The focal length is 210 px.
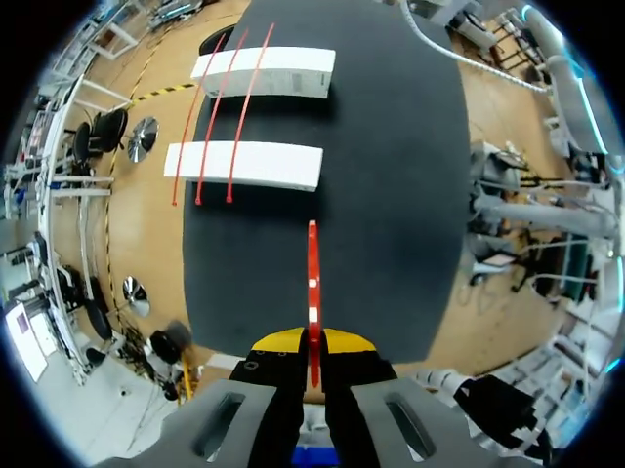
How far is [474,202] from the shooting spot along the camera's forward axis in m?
1.000

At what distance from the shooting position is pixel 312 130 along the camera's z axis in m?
0.389

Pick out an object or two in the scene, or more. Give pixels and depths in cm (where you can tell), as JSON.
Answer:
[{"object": "blocks", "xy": [263, 69], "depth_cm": 26.6}, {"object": "loose tapes", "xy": [213, 118], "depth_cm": 27.2}, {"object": "red tape", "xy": [313, 279]}, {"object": "table", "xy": [391, 195], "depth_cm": 41.8}]

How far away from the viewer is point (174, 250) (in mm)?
1182

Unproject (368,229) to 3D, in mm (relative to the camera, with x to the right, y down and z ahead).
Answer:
(108, -24, 427)

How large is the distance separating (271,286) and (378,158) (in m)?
0.360

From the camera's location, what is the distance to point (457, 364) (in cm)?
144.4

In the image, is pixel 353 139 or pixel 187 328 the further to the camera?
pixel 187 328

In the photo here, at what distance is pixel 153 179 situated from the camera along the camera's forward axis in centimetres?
109.4

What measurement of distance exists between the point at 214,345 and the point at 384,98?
2.483ft

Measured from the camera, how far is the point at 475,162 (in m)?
0.903

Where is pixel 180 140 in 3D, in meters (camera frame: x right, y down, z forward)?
(-0.928, -0.680, 1.055)

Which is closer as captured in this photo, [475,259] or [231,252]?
[231,252]

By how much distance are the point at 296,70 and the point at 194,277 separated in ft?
1.604

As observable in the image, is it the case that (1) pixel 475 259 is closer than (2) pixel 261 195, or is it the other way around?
(2) pixel 261 195

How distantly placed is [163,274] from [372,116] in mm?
1591

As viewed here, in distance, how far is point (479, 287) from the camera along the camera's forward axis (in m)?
1.301

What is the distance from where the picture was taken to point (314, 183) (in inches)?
11.76
